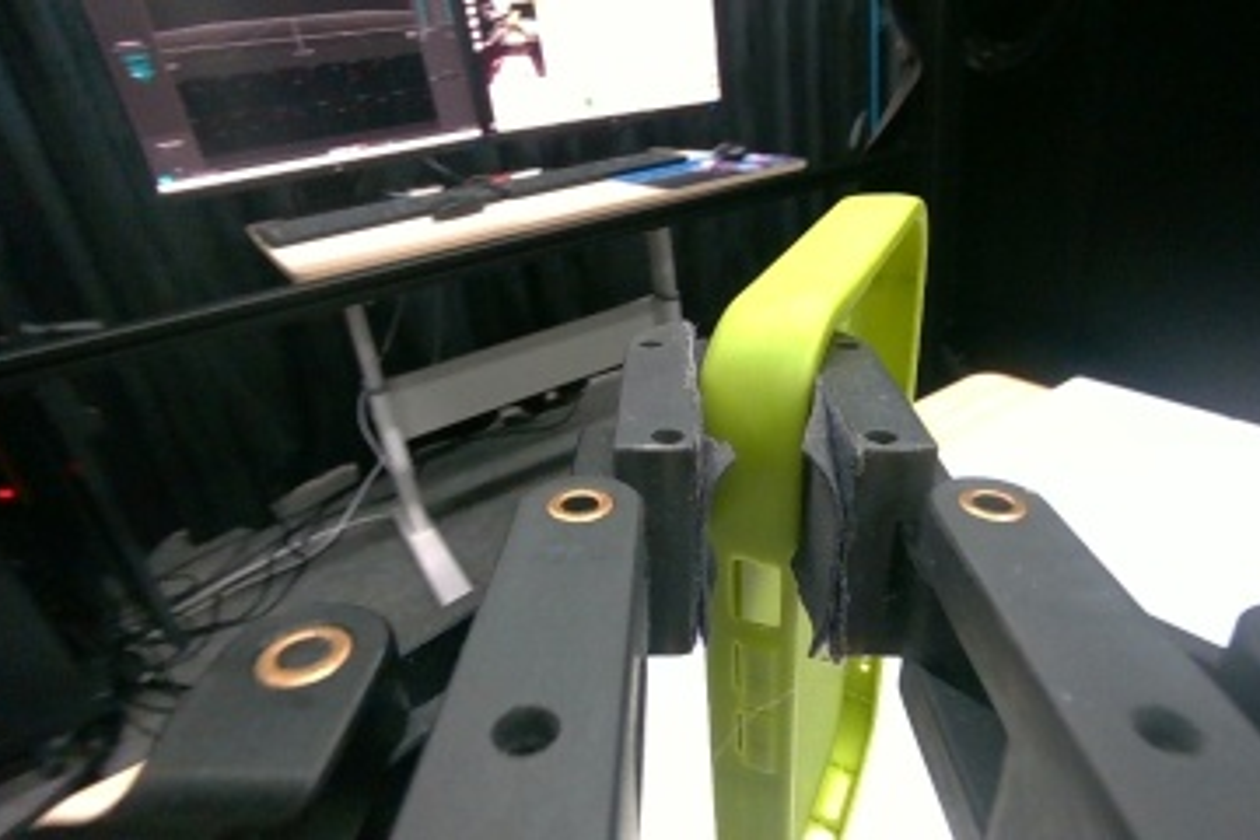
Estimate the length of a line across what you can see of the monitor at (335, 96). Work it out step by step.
Real size ≈ 122.5 cm
Opposite edges: (120, 96), (719, 96)
Size in pixels = 719 - 120 = 599 px
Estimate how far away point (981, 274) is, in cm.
160.0
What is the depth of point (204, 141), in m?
1.35
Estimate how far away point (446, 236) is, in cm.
122.8
